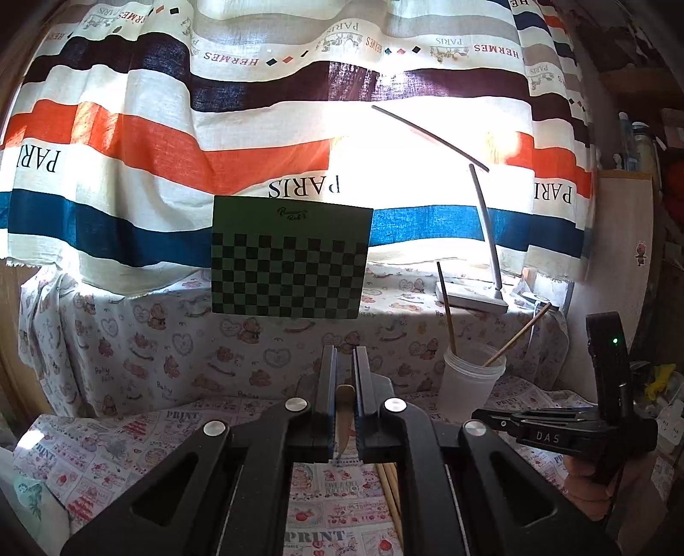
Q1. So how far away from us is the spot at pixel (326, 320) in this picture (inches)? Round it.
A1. About 13 inches from the camera.

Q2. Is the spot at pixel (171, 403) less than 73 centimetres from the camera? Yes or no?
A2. yes

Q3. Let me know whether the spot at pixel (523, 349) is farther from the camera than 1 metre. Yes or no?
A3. no

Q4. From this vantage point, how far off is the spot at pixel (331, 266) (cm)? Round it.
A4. Its depth is about 29 centimetres.

